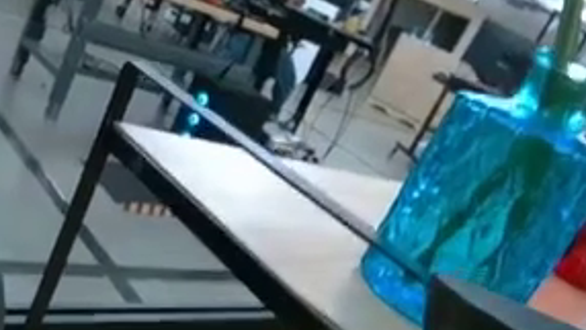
the blue vase at [488, 205] camera range ... 0.9 feet
point [66, 126] z-depth ... 10.8 feet
point [505, 54] depth value ... 14.1 feet
point [189, 265] camera depth ... 8.6 feet
point [339, 308] distance from lens ... 0.8 feet
